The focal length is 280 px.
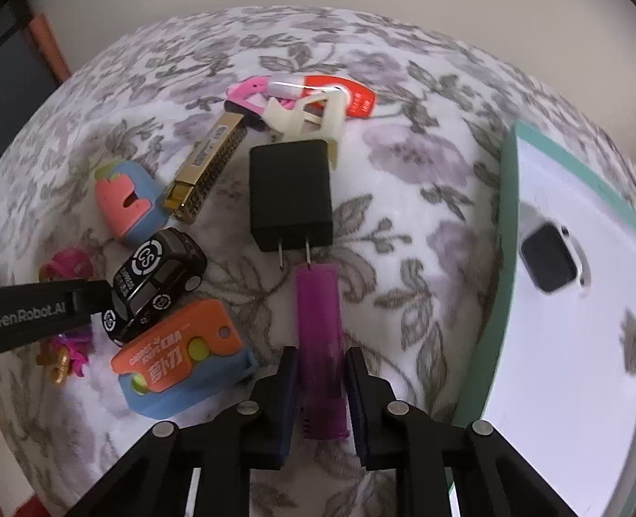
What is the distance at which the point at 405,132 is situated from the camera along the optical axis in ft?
0.60

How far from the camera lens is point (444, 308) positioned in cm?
13.2

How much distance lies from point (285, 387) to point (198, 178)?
0.12 m

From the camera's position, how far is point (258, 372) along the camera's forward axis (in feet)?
0.40

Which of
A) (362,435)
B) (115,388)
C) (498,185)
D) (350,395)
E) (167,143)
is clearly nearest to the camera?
(362,435)

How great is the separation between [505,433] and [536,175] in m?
0.19

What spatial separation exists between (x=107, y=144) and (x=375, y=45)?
300mm

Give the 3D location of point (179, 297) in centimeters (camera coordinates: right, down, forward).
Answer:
(-7.3, 1.9, 13.5)

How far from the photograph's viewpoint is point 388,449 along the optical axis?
0.06 m

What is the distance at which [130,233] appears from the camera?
13.6 centimetres

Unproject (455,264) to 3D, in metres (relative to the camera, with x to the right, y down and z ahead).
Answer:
(0.076, 0.002, 0.141)

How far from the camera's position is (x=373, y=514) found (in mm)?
91

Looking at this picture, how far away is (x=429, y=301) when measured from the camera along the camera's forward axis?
0.438 feet

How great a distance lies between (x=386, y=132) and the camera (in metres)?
0.18

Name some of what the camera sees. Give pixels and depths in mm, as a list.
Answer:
- teal-rimmed white tray (507, 244): 122 mm
- smartwatch (550, 260): 116 mm
- black wall charger (290, 194): 128 mm
- purple cylinder (320, 339): 119 mm
- red tube (350, 91): 169 mm

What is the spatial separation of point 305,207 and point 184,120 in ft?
0.53

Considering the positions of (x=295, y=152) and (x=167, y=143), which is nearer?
(x=295, y=152)
